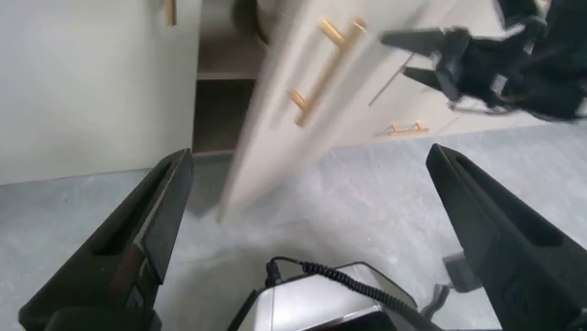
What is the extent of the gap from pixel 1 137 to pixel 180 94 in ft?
0.939

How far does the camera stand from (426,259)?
3.272 feet

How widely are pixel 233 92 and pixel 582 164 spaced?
66.50 inches

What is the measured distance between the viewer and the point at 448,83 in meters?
0.371

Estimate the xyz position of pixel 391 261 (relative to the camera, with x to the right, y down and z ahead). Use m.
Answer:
(0.296, 0.292, 0.954)

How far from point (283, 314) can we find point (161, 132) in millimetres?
432

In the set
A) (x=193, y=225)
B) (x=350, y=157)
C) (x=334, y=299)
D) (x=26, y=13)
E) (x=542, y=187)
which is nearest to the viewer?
(x=26, y=13)

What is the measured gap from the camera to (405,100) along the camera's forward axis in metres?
0.768

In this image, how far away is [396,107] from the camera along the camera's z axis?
791mm

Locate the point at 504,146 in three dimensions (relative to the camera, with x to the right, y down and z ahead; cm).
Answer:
(90.9, -8.2, 136.0)

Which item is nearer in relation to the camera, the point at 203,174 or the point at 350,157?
the point at 203,174

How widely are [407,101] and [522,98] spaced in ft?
1.509

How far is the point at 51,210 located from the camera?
706 millimetres

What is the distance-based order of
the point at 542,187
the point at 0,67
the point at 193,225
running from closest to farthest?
the point at 0,67, the point at 193,225, the point at 542,187

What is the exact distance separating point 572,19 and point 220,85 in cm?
73.5

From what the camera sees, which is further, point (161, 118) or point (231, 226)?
point (231, 226)

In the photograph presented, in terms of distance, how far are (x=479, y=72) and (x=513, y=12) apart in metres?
0.063

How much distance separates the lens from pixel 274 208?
0.896 metres

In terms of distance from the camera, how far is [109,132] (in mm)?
562

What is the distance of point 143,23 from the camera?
15.17 inches

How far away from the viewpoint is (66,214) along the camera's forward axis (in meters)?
0.714

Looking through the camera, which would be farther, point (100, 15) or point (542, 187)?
point (542, 187)

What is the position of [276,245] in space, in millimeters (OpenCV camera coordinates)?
(-48, 217, 857)
